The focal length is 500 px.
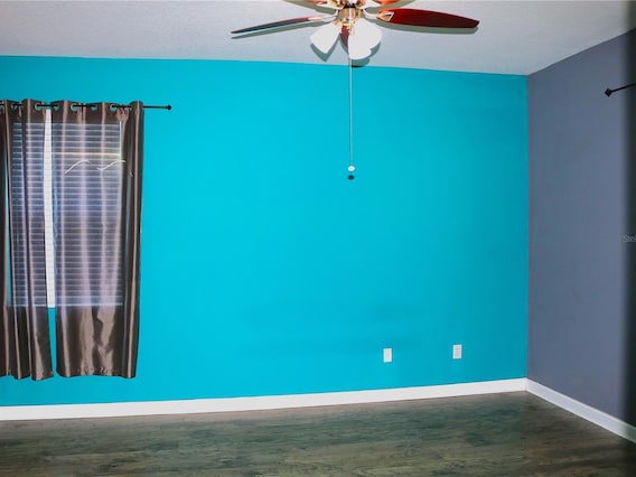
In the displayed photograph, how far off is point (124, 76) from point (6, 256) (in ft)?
4.64

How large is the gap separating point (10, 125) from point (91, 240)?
34.8 inches

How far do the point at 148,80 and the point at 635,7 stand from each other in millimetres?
2914

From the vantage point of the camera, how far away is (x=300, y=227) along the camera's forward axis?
355 centimetres

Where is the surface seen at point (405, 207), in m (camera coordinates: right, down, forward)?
(0.65, -0.23, 3.69)

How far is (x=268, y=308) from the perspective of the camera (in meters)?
3.52

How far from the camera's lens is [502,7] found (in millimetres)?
2623

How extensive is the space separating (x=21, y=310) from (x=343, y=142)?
243 centimetres

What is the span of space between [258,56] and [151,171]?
107 cm

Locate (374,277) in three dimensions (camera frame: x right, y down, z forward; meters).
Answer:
(0.41, 0.28, 3.65)

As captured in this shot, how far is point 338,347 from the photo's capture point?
3.61 metres

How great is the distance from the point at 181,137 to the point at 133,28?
778mm

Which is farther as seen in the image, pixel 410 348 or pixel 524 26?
pixel 410 348

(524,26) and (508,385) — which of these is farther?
(508,385)

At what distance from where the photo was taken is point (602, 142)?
10.6 feet

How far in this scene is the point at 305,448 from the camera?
2892mm

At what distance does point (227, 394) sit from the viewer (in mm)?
3474

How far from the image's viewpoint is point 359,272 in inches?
143

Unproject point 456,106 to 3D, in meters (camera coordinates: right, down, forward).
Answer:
(1.04, -0.99, 3.76)

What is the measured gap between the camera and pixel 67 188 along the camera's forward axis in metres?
3.20
